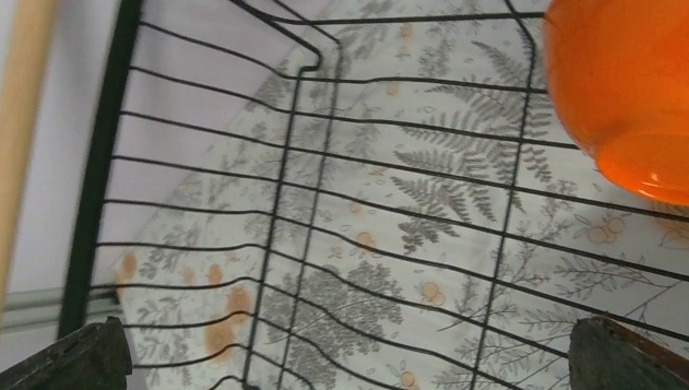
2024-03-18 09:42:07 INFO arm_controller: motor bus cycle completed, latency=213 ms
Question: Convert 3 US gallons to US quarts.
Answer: 12 quarts

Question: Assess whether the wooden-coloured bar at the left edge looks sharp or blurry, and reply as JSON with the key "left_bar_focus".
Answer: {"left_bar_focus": "blurry"}

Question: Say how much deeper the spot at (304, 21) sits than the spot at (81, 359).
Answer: 288 mm

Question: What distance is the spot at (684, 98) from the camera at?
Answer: 146 mm

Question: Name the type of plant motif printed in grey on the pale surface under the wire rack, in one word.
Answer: Ferns

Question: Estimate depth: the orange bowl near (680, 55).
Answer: 143 mm

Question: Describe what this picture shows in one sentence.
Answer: A dark wire rack stands over a pale surface printed with plants, with a shiny orange bowl at the upper right and dark gripper fingertips at the bottom corners.

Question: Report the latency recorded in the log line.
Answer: 213 ms

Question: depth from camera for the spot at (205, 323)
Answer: 431 mm

